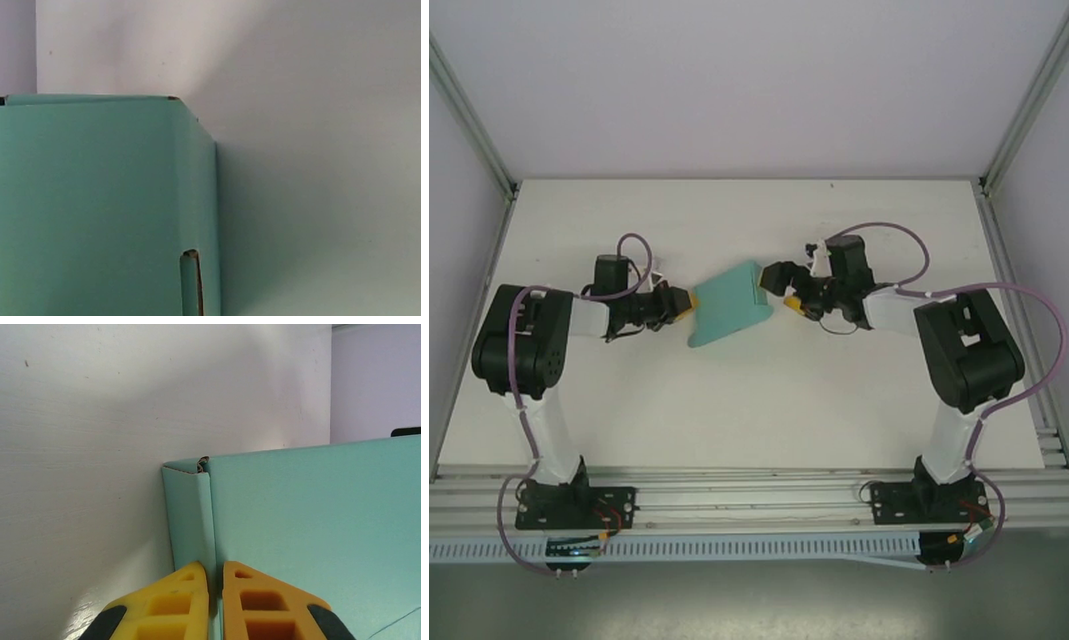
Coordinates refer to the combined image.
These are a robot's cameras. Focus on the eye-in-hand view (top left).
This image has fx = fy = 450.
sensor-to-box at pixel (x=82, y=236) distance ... 9.9 cm
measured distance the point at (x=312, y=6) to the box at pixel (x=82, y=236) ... 12.5 cm
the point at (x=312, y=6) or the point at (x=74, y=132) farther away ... The point at (x=312, y=6)
